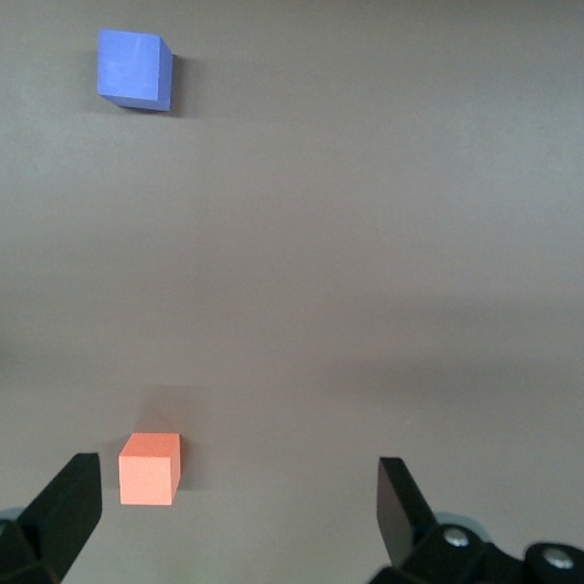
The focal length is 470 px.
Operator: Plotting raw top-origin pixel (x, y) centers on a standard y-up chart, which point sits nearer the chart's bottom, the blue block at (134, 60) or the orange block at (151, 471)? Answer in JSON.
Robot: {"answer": "the blue block"}
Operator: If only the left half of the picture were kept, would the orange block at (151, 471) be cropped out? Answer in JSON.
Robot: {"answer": "no"}
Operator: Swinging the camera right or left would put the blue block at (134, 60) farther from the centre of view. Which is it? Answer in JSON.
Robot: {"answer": "right"}
